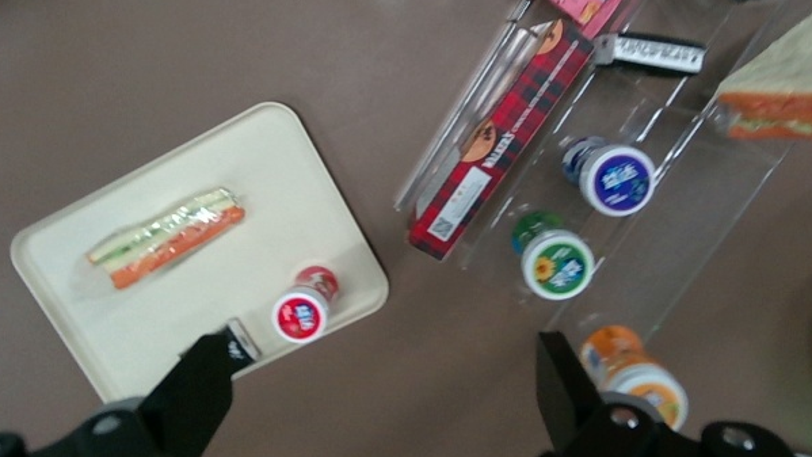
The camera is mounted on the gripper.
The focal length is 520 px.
The sandwich located at <789, 92> is the target. How far do I shift sideways and vertically to align?
A. 25.7 cm to the right / 7.2 cm up B. 25.7 cm to the left / 7.2 cm up C. 25.7 cm to the right / 7.2 cm down D. 25.7 cm to the left / 7.2 cm down
A. 25.7 cm to the right / 7.2 cm up
From the tips of the fingers, how far forward along the approach axis is the sandwich located at <789, 92>?
A. 13.2 cm B. 20.5 cm
B. 20.5 cm
